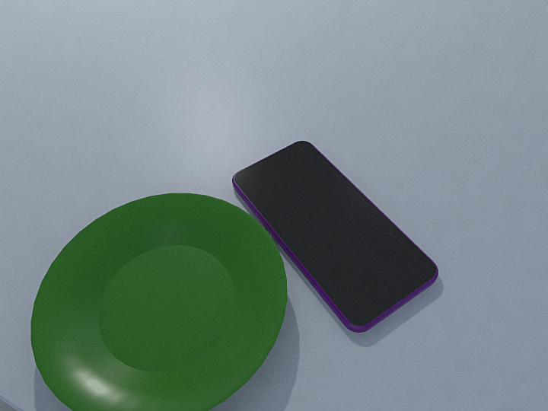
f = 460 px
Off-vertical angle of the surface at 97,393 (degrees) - 61 deg
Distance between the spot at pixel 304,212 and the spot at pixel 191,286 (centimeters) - 9.8 centimetres
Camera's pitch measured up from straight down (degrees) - 37 deg
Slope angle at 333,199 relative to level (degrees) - 0 deg
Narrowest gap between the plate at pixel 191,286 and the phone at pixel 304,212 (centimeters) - 1.6 centimetres
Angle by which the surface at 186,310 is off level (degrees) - 0 deg
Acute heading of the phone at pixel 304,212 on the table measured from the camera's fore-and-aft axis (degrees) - 31 deg
